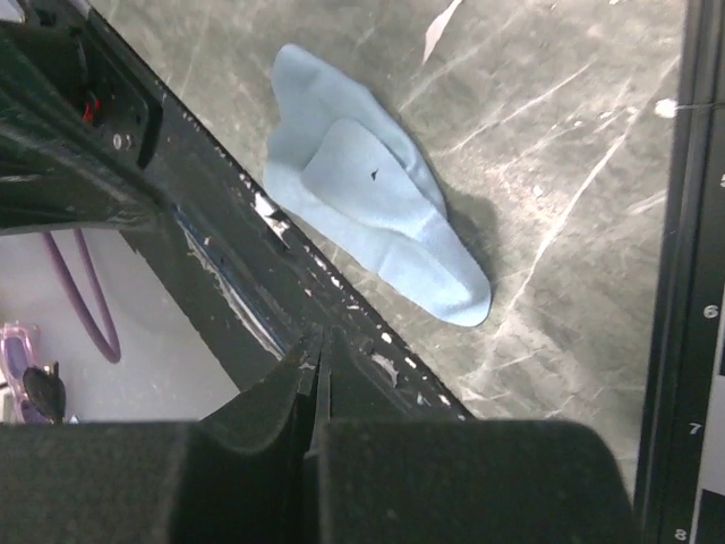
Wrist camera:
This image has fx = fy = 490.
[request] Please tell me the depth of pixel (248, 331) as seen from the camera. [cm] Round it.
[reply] 29
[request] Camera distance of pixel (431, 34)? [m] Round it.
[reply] 0.19
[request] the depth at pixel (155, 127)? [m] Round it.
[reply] 0.32
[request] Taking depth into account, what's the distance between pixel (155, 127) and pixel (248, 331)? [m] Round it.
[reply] 0.15
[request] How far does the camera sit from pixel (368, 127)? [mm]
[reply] 214
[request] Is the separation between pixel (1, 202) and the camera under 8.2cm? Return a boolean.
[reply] False
